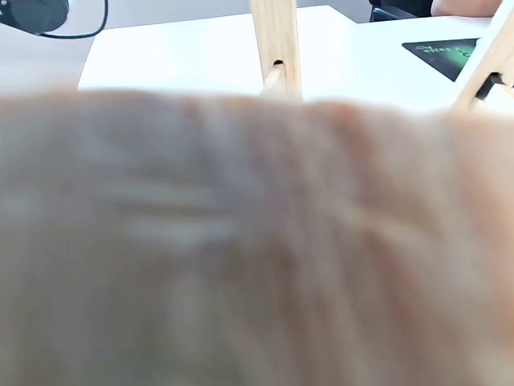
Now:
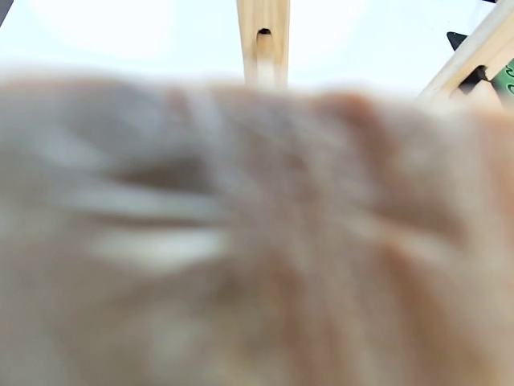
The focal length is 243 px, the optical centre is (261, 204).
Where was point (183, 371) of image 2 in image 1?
[280, 211]
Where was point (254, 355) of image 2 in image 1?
[323, 195]
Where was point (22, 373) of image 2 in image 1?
[176, 227]
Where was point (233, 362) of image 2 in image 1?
[311, 201]
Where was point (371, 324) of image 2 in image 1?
[395, 166]
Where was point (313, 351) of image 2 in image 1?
[362, 185]
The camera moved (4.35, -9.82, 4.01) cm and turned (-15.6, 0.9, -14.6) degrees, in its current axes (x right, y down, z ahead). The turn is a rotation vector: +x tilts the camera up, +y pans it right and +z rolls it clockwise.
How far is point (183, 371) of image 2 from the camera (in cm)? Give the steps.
In image 1: (280, 211)
Lens distortion: small
Without the rotation = (280, 211) rotated by (15.6, -0.9, 14.6) degrees = (283, 149)
Disparity in y = 149 - 371 = -222 px
Pixels from centre = 149 - 204 = -55 px
Depth = (focal length * move down - pixels from centre * move ahead) / disparity = (243 * (-9.82) - (-55) * 4.01) / (-222) = (-2386.26 - (-220.55)) / (-222) = -2165.71 / (-222) = 9.8 cm
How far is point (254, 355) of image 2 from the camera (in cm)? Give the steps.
In image 1: (323, 195)
Lens distortion: small
Without the rotation = (323, 195) rotated by (15.6, -0.9, 14.6) degrees = (330, 144)
Disparity in y = 144 - 355 = -211 px
Pixels from centre = 144 - 204 = -60 px
Depth = (focal length * move down - pixels from centre * move ahead) / disparity = (243 * (-9.82) - (-60) * 4.01) / (-211) = (-2386.26 - (-240.6)) / (-211) = -2145.66 / (-211) = 10.2 cm
